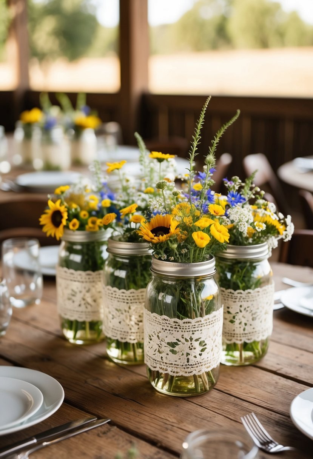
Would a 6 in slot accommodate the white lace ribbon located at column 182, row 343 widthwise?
Yes

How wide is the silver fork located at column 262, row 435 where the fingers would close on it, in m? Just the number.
0.02

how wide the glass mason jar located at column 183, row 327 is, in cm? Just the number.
11

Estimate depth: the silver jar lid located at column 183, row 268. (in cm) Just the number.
114

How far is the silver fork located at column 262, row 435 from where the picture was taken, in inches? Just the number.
43

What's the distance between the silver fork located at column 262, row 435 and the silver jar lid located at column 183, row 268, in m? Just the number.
0.24

